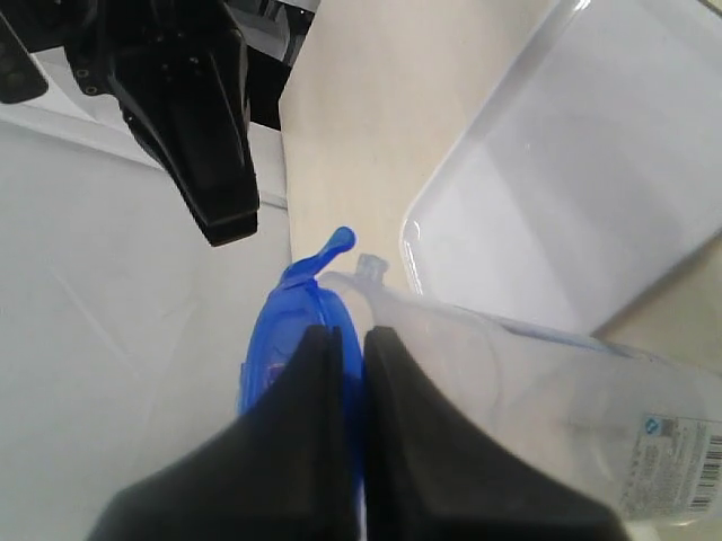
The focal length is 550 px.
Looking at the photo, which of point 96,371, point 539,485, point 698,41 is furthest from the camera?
point 96,371

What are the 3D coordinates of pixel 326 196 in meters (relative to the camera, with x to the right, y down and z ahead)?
(-0.040, -0.060, 0.685)

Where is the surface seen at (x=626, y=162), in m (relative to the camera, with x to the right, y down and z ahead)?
(0.138, -0.042, 0.288)

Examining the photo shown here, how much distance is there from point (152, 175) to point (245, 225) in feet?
1.928

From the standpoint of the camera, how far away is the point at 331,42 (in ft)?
2.560

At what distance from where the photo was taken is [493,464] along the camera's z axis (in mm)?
68

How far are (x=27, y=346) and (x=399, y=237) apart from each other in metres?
0.377

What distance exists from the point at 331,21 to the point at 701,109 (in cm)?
63.1

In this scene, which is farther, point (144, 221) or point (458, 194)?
point (144, 221)

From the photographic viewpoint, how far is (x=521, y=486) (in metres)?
0.063

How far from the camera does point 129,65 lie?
214 millimetres

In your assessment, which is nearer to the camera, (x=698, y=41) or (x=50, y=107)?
(x=698, y=41)

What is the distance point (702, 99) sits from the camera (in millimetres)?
257

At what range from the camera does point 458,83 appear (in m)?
0.453

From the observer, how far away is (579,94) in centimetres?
32.7

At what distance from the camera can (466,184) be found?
412mm

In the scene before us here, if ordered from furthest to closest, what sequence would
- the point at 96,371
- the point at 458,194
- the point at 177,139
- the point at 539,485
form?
the point at 96,371 > the point at 458,194 > the point at 177,139 > the point at 539,485

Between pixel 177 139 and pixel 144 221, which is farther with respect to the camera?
pixel 144 221

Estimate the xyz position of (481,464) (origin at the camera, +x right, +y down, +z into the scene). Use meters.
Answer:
(0.015, 0.027, 0.068)

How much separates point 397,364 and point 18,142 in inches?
29.50

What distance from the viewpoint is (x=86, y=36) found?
220mm

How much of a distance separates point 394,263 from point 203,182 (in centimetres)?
29.5

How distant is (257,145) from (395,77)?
38.0cm
